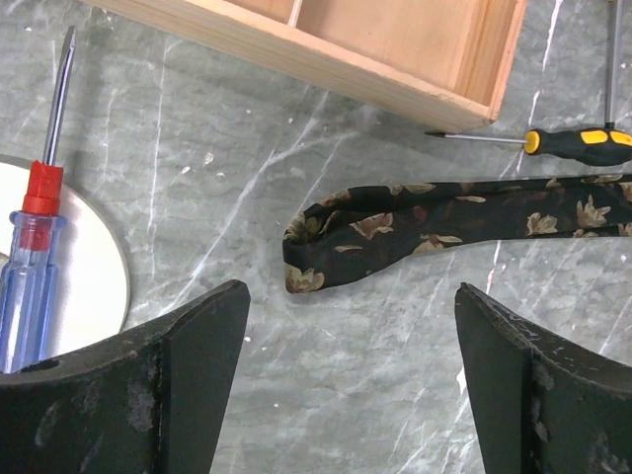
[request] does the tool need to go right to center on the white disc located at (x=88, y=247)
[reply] No
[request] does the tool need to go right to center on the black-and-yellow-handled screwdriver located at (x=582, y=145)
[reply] Yes
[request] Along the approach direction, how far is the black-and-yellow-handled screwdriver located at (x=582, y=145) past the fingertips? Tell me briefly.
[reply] 147 millimeters along the approach axis.
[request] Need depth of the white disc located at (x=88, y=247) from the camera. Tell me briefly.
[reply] Maybe 203 millimeters.
